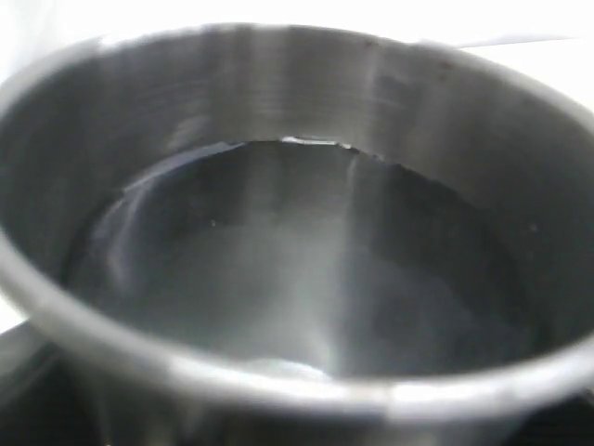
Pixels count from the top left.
Measured from the camera, the surface at column 400, row 26 is 0.526 m away.
The surface at column 543, row 59 has a depth from the camera of 0.574 m.
The camera depth at the surface at column 64, row 21 is 0.379 m.
The surface at column 543, row 59 and the surface at column 64, row 21 are 0.536 m apart.
